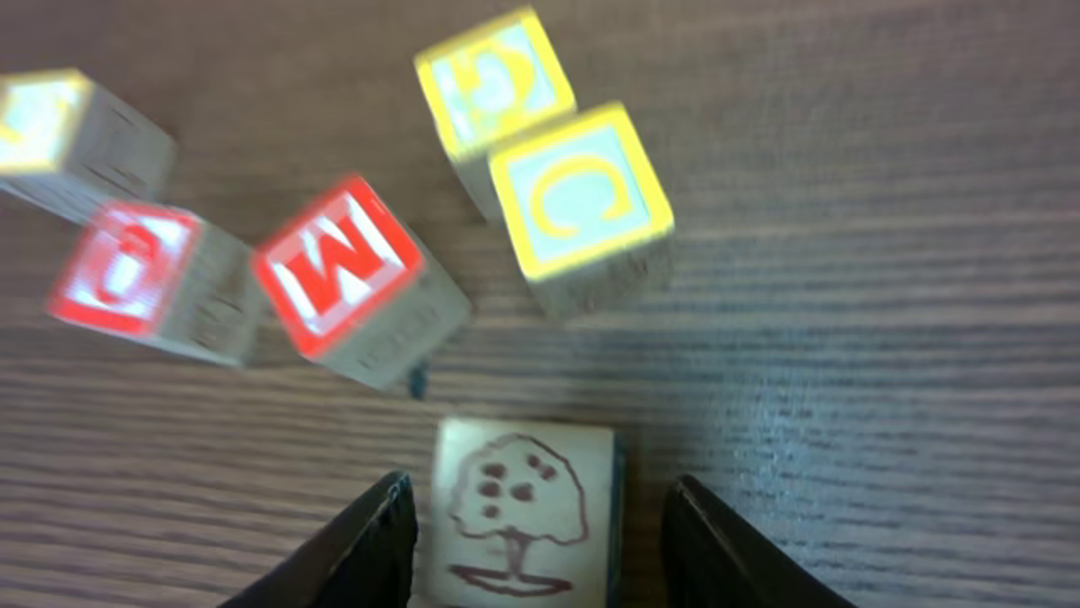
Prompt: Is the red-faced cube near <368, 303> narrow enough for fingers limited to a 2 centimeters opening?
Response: no

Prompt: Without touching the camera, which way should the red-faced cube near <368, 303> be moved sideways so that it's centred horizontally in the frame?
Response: right

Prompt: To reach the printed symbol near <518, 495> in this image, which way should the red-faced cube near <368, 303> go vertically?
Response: down

